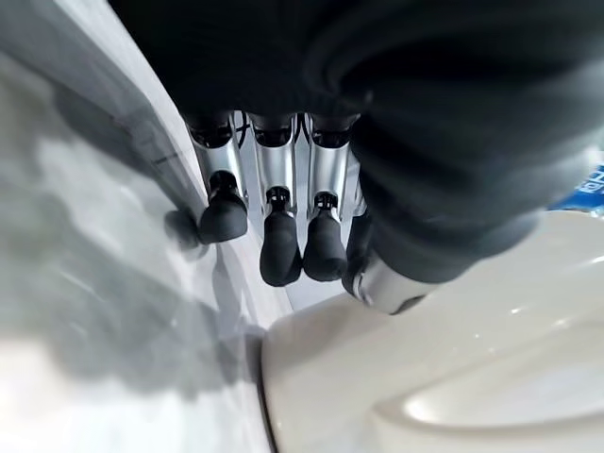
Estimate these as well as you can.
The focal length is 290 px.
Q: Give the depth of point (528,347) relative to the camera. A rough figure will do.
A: 146 mm
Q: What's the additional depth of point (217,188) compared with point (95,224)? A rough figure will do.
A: 57 mm
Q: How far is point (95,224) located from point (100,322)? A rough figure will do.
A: 26 mm
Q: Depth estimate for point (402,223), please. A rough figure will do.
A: 74 mm
